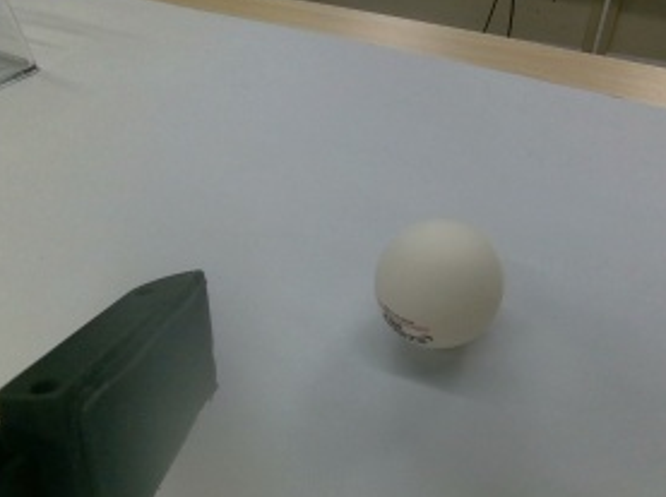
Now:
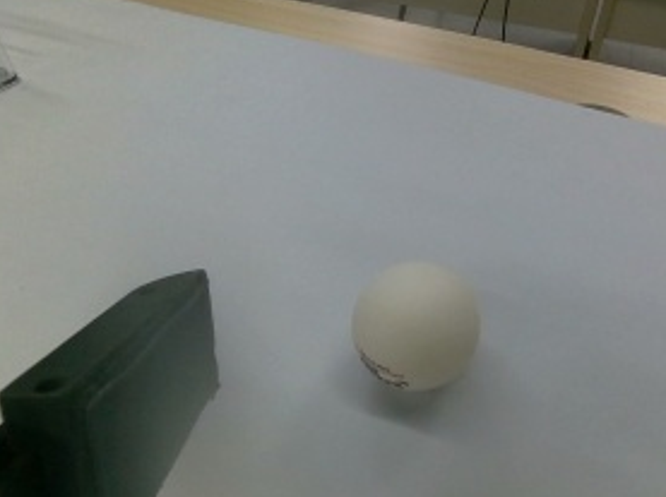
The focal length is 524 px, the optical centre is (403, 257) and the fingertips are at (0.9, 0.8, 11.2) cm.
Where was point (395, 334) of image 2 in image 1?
[421, 286]
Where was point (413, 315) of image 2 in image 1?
[438, 267]
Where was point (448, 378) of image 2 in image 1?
[472, 335]
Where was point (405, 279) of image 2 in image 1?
[429, 237]
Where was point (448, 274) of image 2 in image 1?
[471, 234]
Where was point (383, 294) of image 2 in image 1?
[408, 250]
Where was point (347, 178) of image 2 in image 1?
[362, 158]
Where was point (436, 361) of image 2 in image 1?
[461, 315]
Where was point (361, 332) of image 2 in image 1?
[385, 287]
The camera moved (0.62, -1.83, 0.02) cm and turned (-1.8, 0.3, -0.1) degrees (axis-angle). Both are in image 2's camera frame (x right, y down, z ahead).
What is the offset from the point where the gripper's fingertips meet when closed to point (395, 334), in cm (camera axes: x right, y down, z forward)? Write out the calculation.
Same point in image 1: (421, 286)
Lens distortion: small
With the camera's turn undone = (421, 286) rotated by (1.8, -0.3, 0.1) degrees = (418, 270)
Shift in y = 270 - 334 = -64 px
Pixels from centre = 270 - 257 = 13 px
Depth = (focal length * move down - pixels from centre * move ahead) / shift = (524 * (-1.83) - 13 * 0.02) / (-64) = (-958.92 - 0.26) / (-64) = -959.18 / (-64) = 15.0 cm
Right of the camera = (x - centre x) * depth / focal length = (395 - 403) * 15.0 / 524 = -0.2 cm
Down from the camera = (y - centre y) * depth / focal length = (334 - 257) * 15.0 / 524 = 2.2 cm
From the fingertips = (right, down, depth) - fingertips = (-0.2, 2.2, 15.0) - (0.9, 0.8, 11.2) = (-1.1, 1.4, 3.8) cm
Between the fingers? no
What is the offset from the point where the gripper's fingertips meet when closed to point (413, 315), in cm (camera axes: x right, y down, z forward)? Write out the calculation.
Same point in image 1: (438, 267)
Lens distortion: small
With the camera's turn undone = (438, 267) rotated by (1.8, -0.3, 0.1) degrees = (435, 251)
Shift in y = 251 - 315 = -64 px
Pixels from centre = 251 - 257 = -6 px
Depth = (focal length * move down - pixels from centre * move ahead) / shift = (524 * (-1.83) - (-6) * 0.02) / (-64) = (-958.92 - (-0.12)) / (-64) = -958.8 / (-64) = 15.0 cm
Right of the camera = (x - centre x) * depth / focal length = (413 - 403) * 15.0 / 524 = 0.3 cm
Down from the camera = (y - centre y) * depth / focal length = (315 - 257) * 15.0 / 524 = 1.7 cm
From the fingertips = (right, down, depth) - fingertips = (0.3, 1.7, 15.0) - (0.9, 0.8, 11.2) = (-0.6, 0.9, 3.8) cm
Between the fingers? no
